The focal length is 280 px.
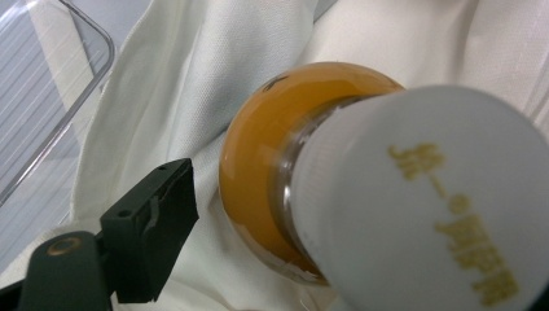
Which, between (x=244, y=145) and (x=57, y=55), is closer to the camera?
(x=244, y=145)

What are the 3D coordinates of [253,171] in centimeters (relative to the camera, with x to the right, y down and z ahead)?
(-0.6, 0.5, 8.5)

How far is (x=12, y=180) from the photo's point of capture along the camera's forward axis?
18.0 cm

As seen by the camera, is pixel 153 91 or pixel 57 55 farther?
pixel 57 55

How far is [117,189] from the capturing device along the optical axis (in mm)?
143

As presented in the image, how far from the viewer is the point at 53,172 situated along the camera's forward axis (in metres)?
0.182

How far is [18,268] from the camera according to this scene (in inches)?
3.53

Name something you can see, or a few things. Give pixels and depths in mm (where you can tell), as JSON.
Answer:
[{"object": "white cap", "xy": [420, 207]}, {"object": "bottle", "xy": [259, 169], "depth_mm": 84}]

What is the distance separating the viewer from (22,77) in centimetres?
17.8

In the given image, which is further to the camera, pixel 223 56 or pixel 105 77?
pixel 105 77

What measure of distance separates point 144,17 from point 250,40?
0.045 meters

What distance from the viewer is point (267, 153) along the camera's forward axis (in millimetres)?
83

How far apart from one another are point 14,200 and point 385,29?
27.2 centimetres

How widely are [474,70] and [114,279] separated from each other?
0.688 ft

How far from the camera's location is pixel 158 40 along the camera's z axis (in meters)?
0.126

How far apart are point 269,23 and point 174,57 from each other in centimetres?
5.4

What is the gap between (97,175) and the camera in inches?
4.83

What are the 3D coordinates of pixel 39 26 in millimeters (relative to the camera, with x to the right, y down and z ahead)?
(-149, -82, 177)
